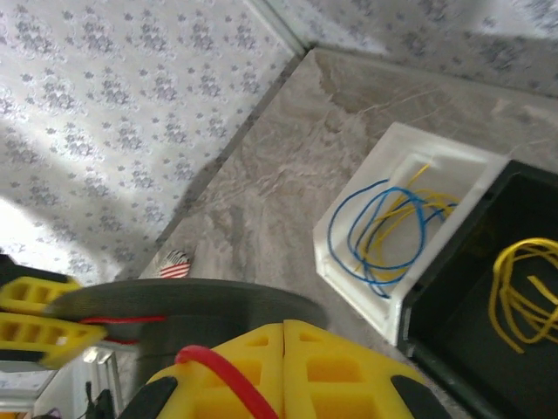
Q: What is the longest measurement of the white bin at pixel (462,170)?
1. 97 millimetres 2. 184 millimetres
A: 2
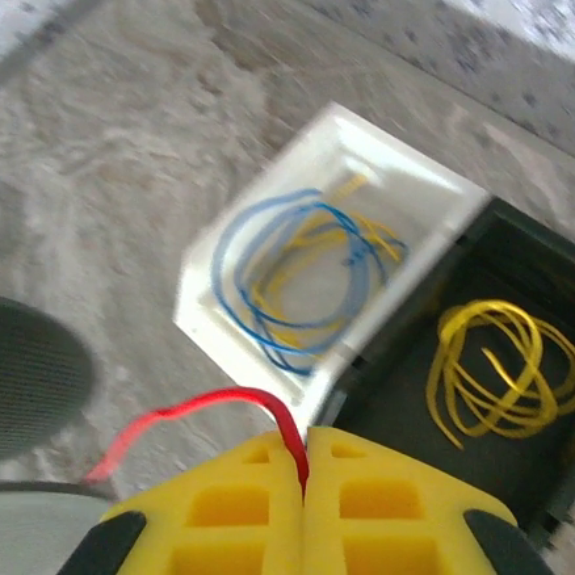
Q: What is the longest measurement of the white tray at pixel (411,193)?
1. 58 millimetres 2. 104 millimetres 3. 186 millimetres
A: 3
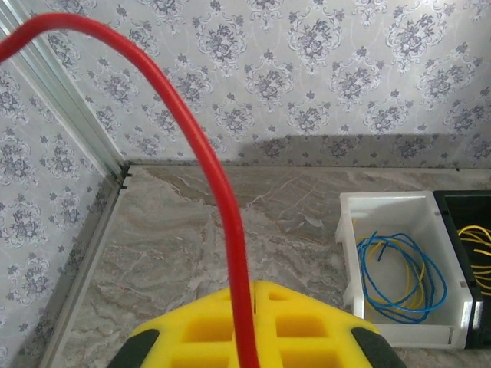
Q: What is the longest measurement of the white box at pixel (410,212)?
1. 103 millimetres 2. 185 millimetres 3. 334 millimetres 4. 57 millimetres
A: 2
